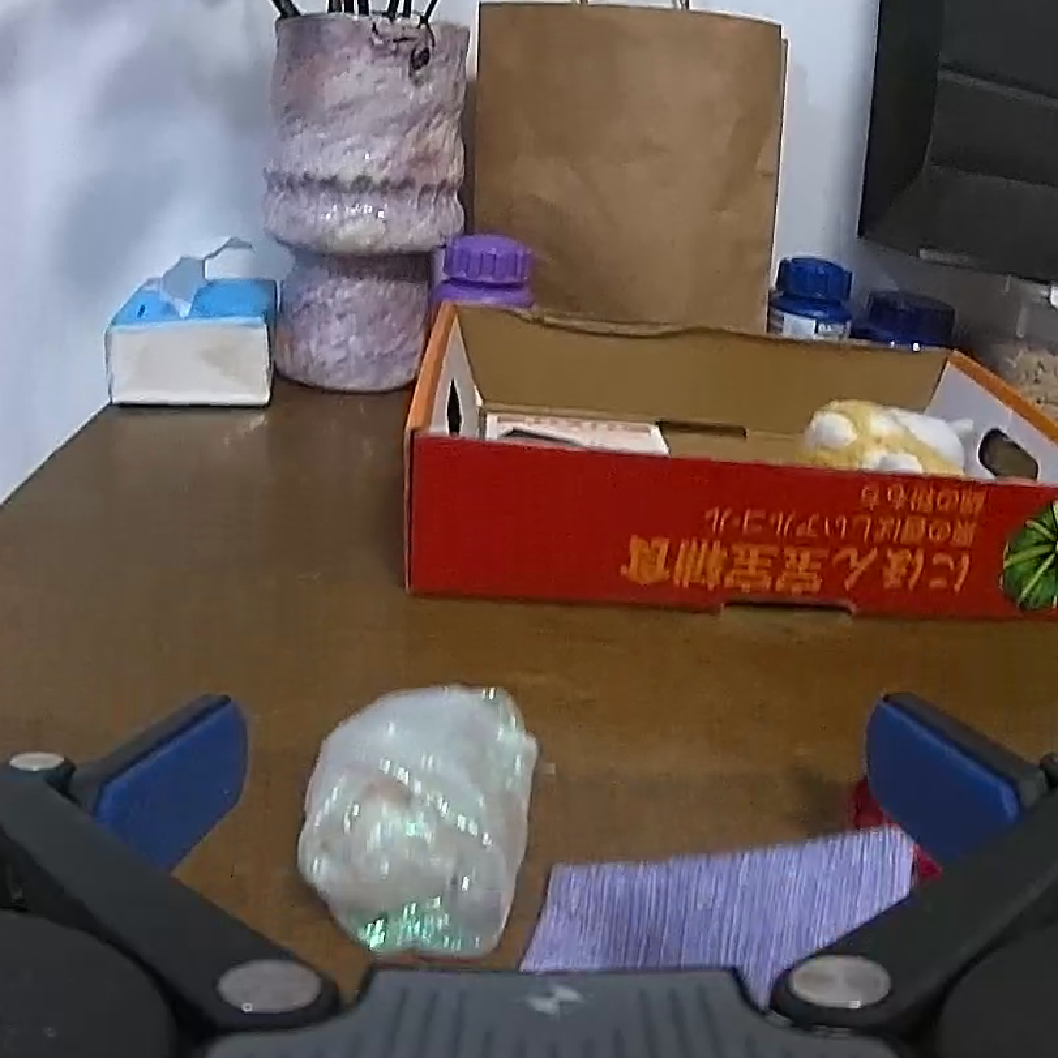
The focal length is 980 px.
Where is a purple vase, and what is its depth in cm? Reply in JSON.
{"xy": [365, 159], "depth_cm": 54.9}
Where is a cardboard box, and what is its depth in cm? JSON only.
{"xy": [575, 459], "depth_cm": 36.9}
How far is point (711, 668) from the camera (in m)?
0.363
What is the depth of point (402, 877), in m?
0.204
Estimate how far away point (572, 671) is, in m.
0.355
